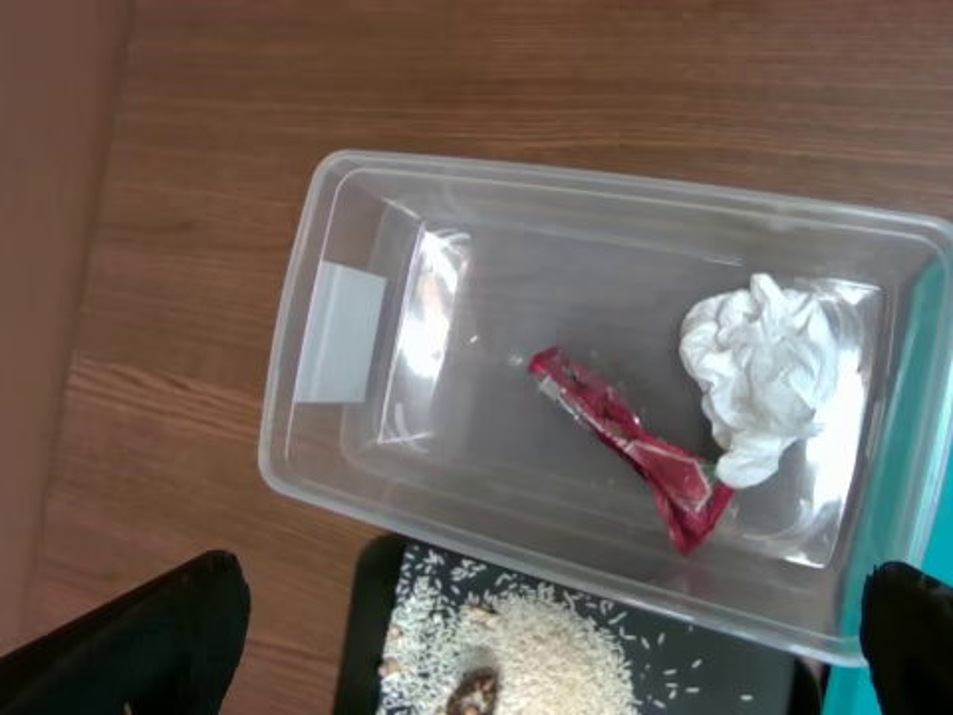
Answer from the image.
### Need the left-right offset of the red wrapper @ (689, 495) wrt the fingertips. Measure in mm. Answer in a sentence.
Centering the tool tip on the red wrapper @ (689, 495) calls for a sideways translation of 72 mm right.

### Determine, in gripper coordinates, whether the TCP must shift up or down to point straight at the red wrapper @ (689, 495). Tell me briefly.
It's down in the gripper's frame.

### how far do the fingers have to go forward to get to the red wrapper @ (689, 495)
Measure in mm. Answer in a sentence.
Along where the gripper points, the separation between its tips and the red wrapper @ (689, 495) is 213 mm.

